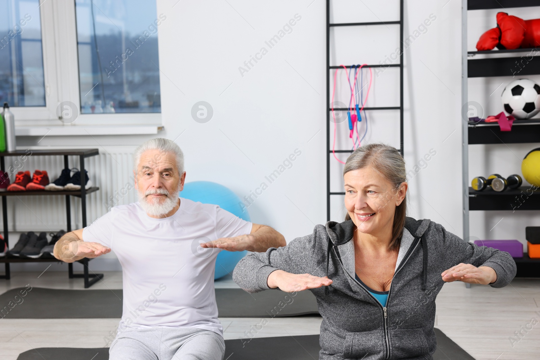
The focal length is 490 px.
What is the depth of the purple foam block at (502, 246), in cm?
339.3
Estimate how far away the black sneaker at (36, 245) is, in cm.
365.0
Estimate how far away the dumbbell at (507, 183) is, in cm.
340.4
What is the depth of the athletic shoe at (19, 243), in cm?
364.3
